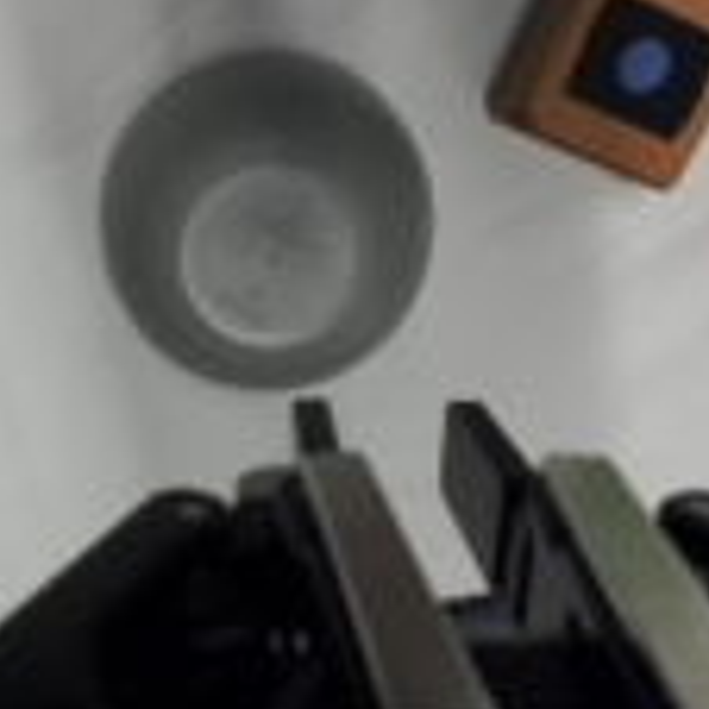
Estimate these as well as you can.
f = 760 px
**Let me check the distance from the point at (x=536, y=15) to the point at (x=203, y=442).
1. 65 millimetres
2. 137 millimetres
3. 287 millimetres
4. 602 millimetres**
3. 287 millimetres

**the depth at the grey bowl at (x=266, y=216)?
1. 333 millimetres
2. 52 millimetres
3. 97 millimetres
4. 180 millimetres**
1. 333 millimetres

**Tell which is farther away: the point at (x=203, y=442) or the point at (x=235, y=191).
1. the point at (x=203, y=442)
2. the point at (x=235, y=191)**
1. the point at (x=203, y=442)

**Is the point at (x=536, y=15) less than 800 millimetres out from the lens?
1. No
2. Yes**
2. Yes

